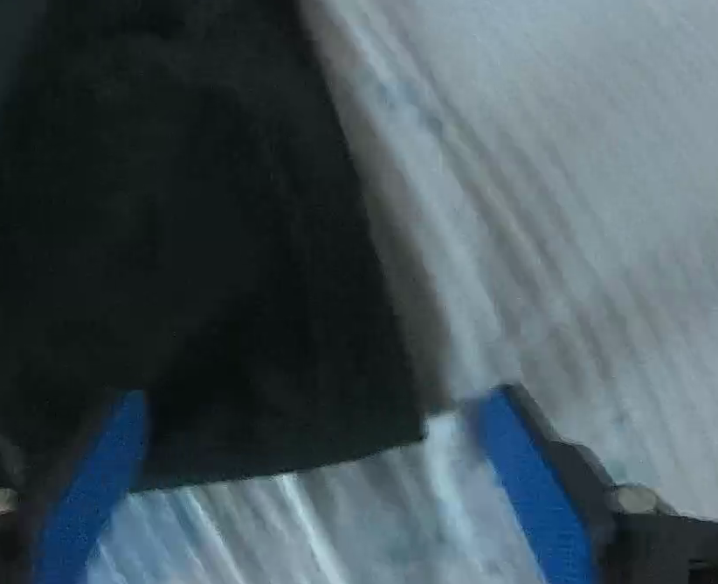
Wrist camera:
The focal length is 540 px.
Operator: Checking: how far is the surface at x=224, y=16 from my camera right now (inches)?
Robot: 5.5 inches
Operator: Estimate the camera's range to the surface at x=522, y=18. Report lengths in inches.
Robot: 5.5 inches
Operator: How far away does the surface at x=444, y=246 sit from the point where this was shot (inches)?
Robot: 5.2 inches
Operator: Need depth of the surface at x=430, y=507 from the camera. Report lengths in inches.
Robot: 4.9 inches
